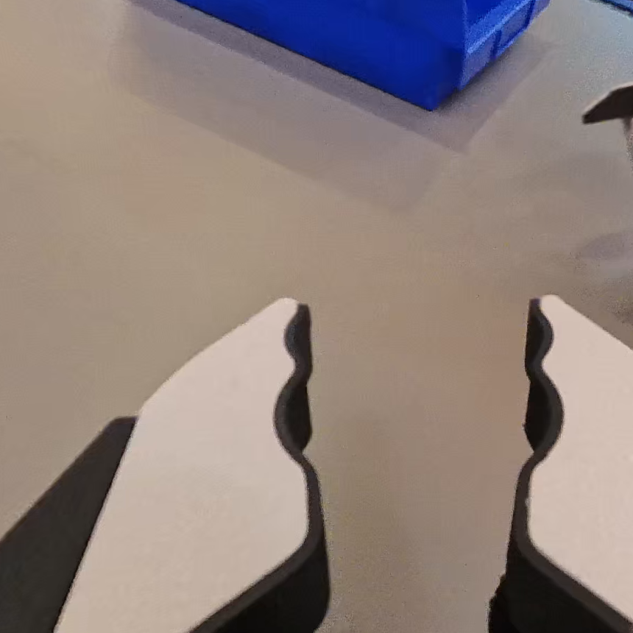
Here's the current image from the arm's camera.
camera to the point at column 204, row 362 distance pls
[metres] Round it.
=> 0.11 m
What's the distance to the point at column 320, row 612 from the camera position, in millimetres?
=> 76 mm
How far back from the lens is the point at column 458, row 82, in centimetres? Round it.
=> 39 cm
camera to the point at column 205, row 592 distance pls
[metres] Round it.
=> 0.07 m
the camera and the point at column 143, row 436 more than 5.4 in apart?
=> nope
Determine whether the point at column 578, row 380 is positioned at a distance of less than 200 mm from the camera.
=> yep
